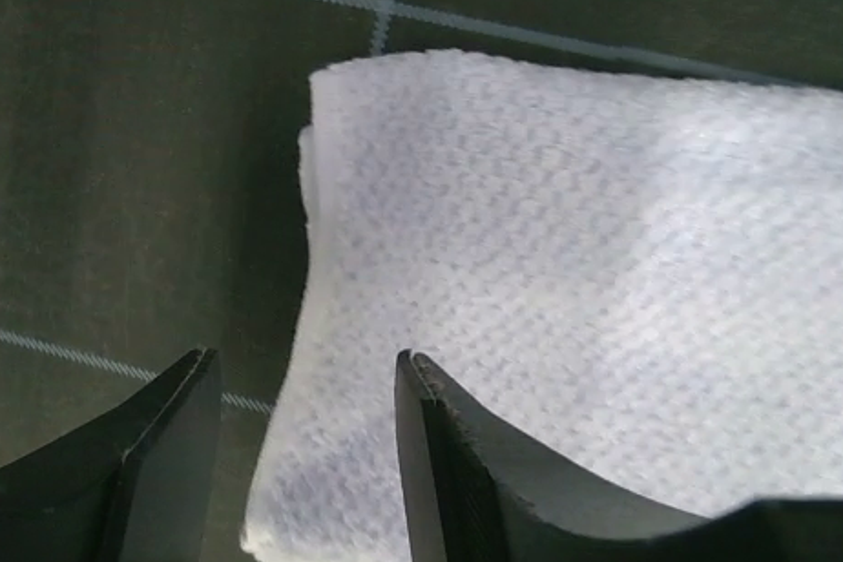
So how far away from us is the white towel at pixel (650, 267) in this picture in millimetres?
158
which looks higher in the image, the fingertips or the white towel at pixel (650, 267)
the white towel at pixel (650, 267)
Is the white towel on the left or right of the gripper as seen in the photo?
right
